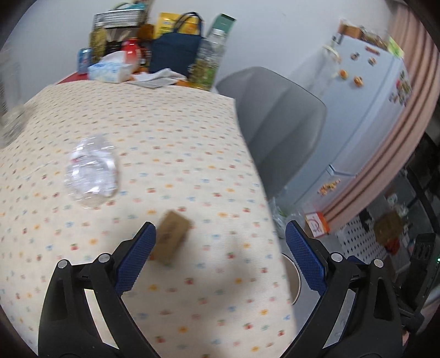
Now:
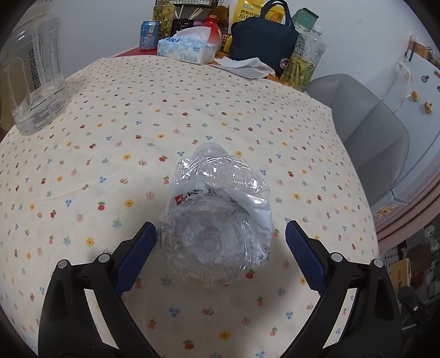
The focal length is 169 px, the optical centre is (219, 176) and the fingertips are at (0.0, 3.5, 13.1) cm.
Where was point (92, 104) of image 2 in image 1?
[42, 123]
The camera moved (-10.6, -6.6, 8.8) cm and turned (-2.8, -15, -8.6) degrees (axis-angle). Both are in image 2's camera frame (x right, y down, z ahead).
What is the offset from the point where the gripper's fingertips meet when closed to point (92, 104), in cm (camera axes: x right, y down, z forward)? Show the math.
Same point in image 1: (42, 123)
Lens distortion: too large to triangulate
Estimated depth ≈ 18.7 cm
Right of the camera ≈ -19.5 cm
Down from the camera ≈ -11.0 cm
From the fingertips = (right, down, depth) - fingertips = (-19.5, -11.0, 18.7) - (0.0, 3.5, 13.1) = (-19.5, -14.5, 5.6) cm
If I closed now, would that point be between the fingertips? no
